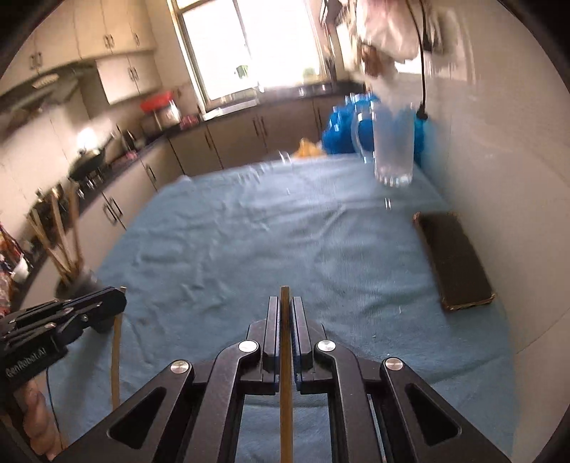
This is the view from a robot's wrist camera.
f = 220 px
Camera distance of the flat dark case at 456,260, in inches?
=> ~8.3 inches
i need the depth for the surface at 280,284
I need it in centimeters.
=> ~26.4 centimeters
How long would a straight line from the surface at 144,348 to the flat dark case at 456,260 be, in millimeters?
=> ~418 millimeters
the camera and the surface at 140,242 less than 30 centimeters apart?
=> no
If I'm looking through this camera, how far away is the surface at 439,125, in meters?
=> ~0.384 meters
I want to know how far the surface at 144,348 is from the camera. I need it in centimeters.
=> ~22.4 centimeters
